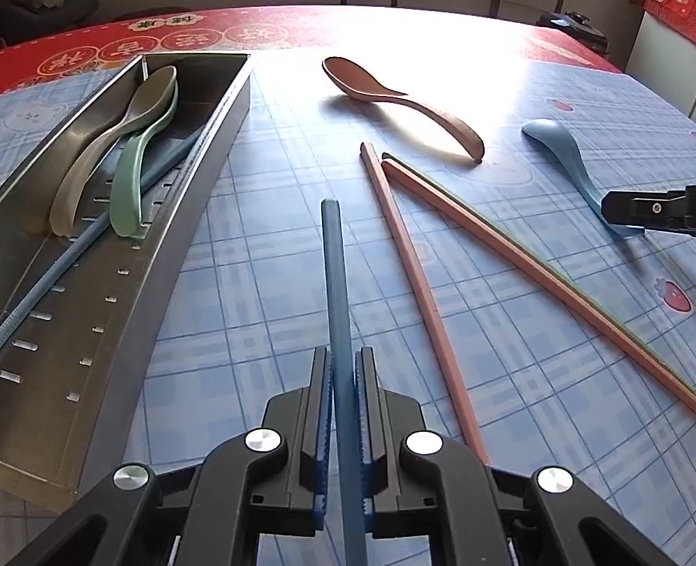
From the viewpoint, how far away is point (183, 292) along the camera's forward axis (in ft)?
0.56

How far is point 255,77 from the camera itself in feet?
1.06

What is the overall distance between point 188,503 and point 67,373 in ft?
0.34

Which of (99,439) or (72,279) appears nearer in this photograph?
(99,439)

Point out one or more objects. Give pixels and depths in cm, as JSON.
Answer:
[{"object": "fridge", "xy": [681, 60], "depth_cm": 119.2}, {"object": "green spoon", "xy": [136, 169], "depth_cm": 19.3}, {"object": "grey spoon", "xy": [101, 148], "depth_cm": 20.0}, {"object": "steel tray", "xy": [157, 273], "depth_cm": 13.9}, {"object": "pink spoon", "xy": [351, 79], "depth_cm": 30.6}, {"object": "blue chopstick", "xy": [334, 273], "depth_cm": 13.9}]

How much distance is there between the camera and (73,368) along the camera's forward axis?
139mm

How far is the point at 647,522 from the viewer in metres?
0.12

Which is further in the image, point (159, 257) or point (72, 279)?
point (72, 279)

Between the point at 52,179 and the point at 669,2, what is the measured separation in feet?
6.87

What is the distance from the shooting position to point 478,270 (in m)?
0.20

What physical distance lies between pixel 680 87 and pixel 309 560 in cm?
200.6

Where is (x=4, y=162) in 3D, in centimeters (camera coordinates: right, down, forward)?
(-24.0, -7.9, 21.9)

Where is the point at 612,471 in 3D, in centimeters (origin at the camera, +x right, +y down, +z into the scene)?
(10.4, 7.7, 13.4)

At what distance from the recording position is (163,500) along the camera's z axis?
7.0 centimetres

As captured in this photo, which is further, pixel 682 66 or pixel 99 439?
pixel 682 66

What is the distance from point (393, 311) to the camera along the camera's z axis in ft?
0.59

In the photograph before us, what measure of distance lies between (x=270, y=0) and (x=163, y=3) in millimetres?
324

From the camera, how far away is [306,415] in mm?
92
